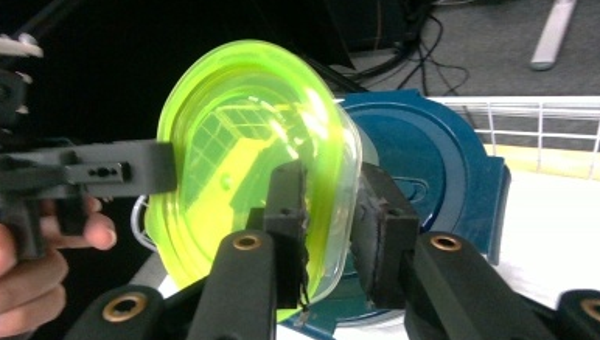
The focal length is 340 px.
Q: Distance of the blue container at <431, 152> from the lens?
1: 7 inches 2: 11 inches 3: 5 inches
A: 1
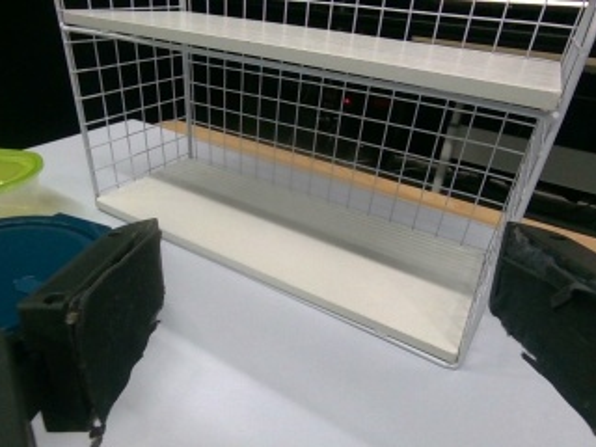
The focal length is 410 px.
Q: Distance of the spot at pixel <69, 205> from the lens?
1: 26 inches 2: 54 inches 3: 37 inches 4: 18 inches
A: 4
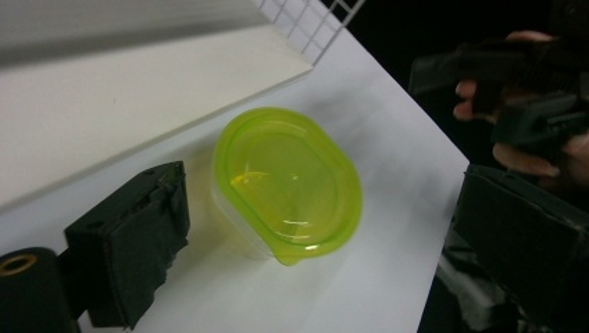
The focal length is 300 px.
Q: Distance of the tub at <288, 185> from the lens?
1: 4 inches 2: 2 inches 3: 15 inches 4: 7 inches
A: 4
